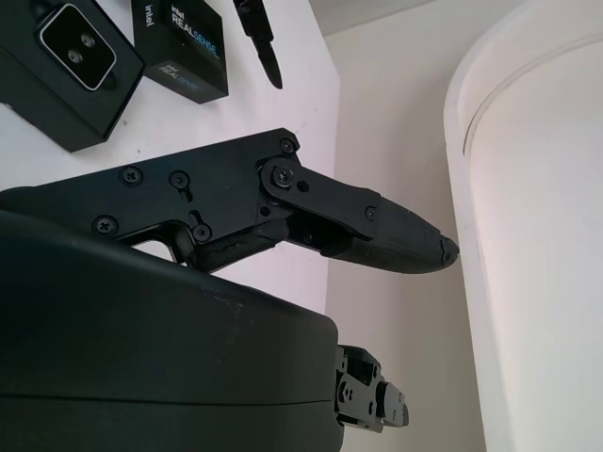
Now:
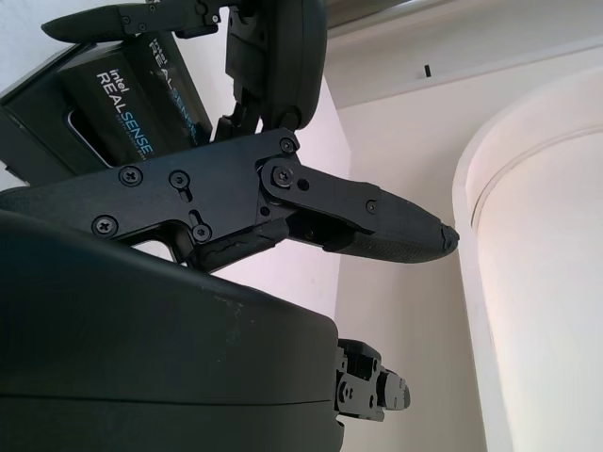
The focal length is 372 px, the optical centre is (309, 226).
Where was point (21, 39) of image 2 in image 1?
out of view
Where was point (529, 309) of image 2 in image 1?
[520, 226]
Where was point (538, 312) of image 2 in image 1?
[528, 228]
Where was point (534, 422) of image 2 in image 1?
[522, 328]
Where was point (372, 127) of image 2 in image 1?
[362, 54]
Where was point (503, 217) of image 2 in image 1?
[496, 138]
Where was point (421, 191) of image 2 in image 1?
[414, 118]
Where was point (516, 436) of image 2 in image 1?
[505, 341]
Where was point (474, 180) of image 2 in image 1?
[466, 101]
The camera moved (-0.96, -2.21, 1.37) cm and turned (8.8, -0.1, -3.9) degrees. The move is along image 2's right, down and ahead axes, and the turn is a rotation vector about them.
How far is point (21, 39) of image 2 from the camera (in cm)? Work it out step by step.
In image 1: out of view, so can't triangulate
Depth ≈ 23.8 cm
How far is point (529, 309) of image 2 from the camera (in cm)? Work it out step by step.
In image 1: (520, 226)
Lens distortion: small
Without the rotation = (520, 226) rotated by (-8.8, 0.1, 3.9) degrees = (522, 298)
Disparity in y = 298 - 309 = -11 px
Pixels from centre = 298 - 226 = 72 px
Depth = (focal length * move down - pixels from centre * move ahead) / disparity = (372 * (-2.21) - 72 * 1.37) / (-11) = (-822.12 - 98.64) / (-11) = -920.76 / (-11) = 83.7 cm
